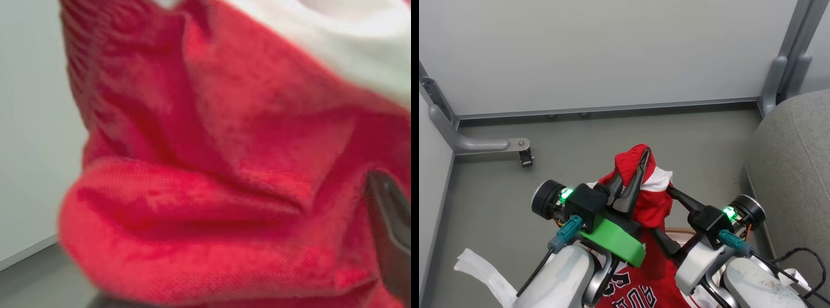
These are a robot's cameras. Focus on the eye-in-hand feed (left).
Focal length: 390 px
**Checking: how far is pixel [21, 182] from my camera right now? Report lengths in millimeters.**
About 671 millimeters from the camera.

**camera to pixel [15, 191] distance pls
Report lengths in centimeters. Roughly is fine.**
Its depth is about 67 centimeters.

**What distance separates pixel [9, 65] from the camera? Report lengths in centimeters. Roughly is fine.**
Around 61 centimeters.

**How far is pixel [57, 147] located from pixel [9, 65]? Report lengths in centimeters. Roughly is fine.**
About 14 centimeters, straight-line.

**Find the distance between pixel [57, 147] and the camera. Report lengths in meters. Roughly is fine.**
I'd say 0.67 meters.

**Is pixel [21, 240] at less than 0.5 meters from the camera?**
No.

